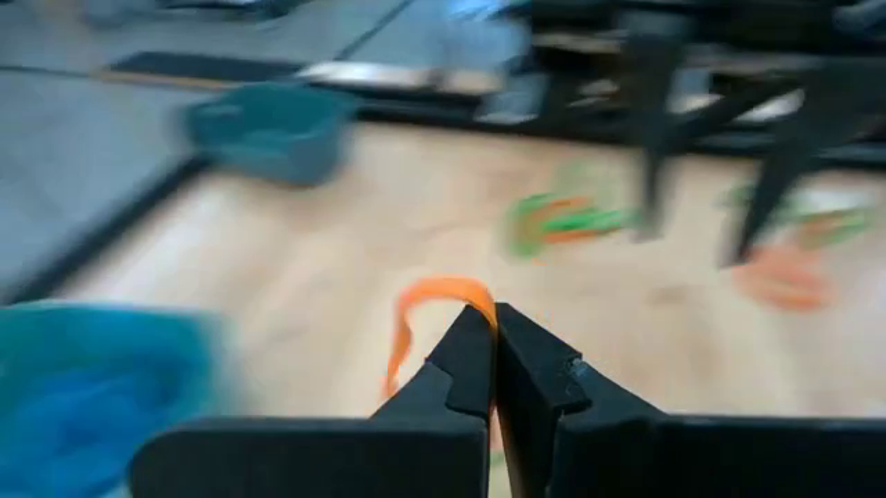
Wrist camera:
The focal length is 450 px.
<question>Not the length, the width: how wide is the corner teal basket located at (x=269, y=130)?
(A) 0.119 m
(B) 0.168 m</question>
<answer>B</answer>
